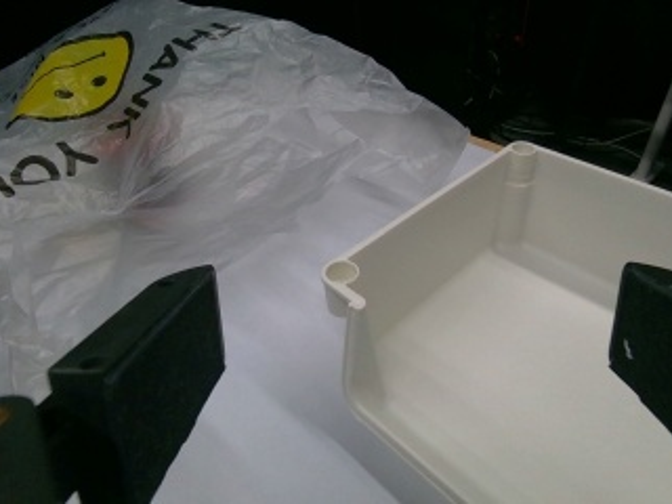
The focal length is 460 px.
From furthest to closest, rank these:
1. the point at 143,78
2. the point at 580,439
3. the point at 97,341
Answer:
1. the point at 143,78
2. the point at 580,439
3. the point at 97,341

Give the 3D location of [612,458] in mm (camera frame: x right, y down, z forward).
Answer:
(144, 108, 225)

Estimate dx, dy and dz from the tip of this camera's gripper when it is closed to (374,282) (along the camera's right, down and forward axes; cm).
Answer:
(0.4, 1.1, 15.2)

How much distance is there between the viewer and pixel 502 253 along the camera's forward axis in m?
0.347

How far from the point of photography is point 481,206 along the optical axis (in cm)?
31.5

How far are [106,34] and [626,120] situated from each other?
2103 millimetres

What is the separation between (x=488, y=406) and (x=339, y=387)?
87 millimetres

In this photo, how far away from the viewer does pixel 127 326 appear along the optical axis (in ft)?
0.233

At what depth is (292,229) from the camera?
39.1cm

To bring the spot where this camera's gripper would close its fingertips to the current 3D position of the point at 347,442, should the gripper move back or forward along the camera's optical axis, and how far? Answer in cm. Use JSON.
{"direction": "forward", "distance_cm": 13.7}

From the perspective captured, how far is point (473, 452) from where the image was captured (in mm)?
234

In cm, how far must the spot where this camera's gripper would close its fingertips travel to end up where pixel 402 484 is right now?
16.2

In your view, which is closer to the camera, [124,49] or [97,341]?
[97,341]

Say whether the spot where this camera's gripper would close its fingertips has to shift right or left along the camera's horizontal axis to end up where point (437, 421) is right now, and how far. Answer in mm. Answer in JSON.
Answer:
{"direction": "right", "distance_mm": 38}

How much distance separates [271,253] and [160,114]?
12.8cm

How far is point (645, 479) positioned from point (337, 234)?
26.2 cm

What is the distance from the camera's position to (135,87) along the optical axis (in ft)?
1.132

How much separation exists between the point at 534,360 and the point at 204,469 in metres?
0.198

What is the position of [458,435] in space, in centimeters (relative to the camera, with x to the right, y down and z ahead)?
(6.7, 10.0, 24.2)

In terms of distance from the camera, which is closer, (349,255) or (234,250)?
(349,255)

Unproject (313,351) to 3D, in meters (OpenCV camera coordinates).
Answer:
(-0.013, 0.064, 0.295)

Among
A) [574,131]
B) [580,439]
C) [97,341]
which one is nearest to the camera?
[97,341]

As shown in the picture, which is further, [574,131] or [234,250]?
[574,131]

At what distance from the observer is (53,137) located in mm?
330

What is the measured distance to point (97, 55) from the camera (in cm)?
36.5

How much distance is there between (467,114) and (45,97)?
5.414 feet

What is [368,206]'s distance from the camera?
16.15 inches
